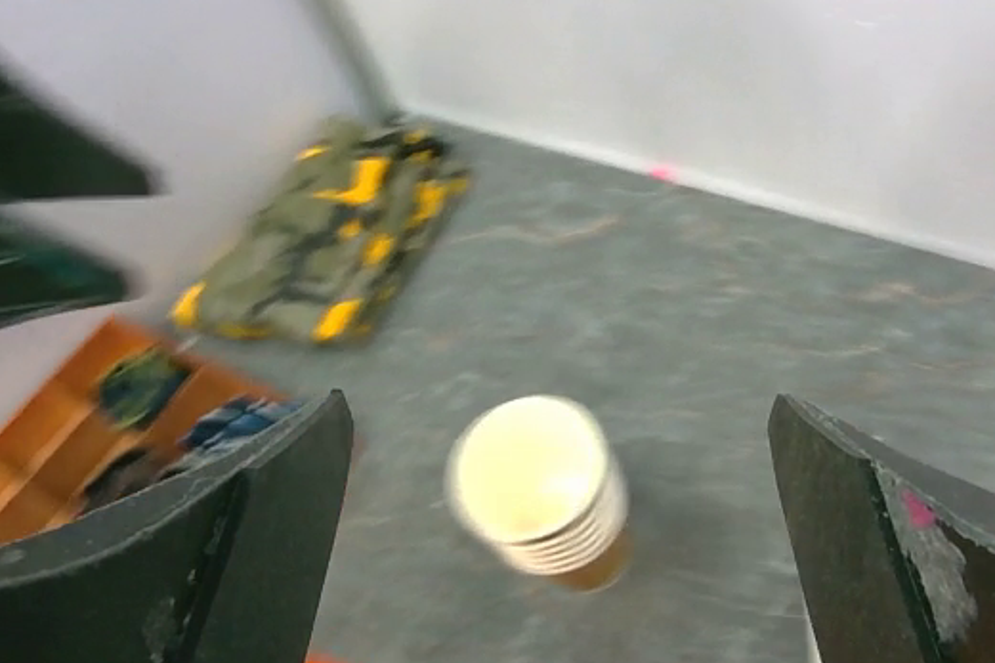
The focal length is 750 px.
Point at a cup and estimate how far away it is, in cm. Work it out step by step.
Pixel: (537, 486)
Edges: (538, 396), (538, 574)
Size in the image = 574 − 396 = 178 px
Actual size ≈ 10.8 cm
Distance = focal length × actual size / size in the image = 750 × 10.8 / 178 = 45.5 cm
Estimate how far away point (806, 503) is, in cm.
12.8
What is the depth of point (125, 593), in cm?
7.4
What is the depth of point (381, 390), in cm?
69.3
